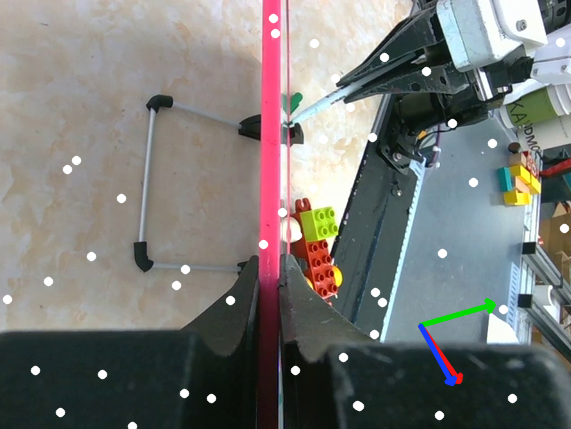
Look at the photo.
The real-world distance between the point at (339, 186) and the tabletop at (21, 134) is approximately 347 millimeters.
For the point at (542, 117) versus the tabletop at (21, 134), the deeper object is the point at (542, 117).
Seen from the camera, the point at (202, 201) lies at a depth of 363 millimeters.
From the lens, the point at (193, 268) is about 345 millimeters away.
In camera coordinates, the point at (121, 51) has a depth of 331 millimeters.
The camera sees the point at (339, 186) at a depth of 498 millimeters.
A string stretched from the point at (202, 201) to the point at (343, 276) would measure 209 millimeters.
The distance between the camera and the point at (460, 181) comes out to 713 millimeters.
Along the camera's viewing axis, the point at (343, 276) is 478 millimeters out.
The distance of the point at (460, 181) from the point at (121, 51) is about 606 millimeters.
